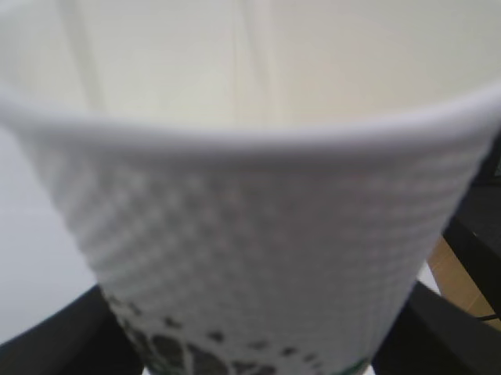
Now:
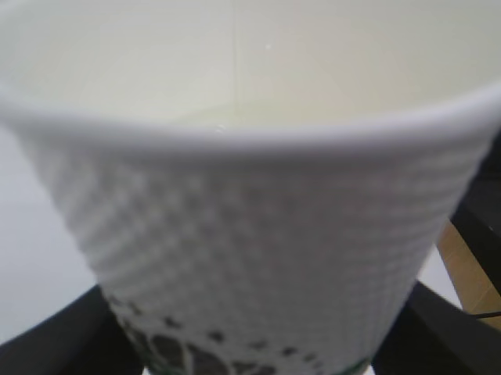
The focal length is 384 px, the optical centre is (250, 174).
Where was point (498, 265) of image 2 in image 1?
[485, 273]
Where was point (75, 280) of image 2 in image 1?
[64, 298]
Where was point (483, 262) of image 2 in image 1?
[470, 270]
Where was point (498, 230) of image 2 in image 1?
[484, 238]
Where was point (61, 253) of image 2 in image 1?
[49, 271]
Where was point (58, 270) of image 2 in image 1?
[46, 288]
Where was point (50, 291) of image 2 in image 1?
[39, 309]
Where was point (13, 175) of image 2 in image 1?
[1, 191]
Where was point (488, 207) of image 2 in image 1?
[474, 215]
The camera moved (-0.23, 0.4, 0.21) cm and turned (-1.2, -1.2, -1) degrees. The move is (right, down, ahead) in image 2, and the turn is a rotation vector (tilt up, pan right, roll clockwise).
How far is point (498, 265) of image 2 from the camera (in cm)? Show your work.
In image 1: (485, 273)
Lens distortion: small
Without the rotation = (485, 273) rotated by (1.2, 1.2, 1) degrees = (493, 270)
Shift in x = 493 − 498 = -5 px, too small to triangulate
Estimated depth ≈ 30.8 cm
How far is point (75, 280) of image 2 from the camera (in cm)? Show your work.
In image 1: (64, 298)
Lens distortion: small
Without the rotation = (64, 298) rotated by (1.2, 1.2, 1) degrees = (73, 285)
Shift in y = 285 − 280 = 5 px, too small to triangulate
Estimated depth ≈ 28.9 cm
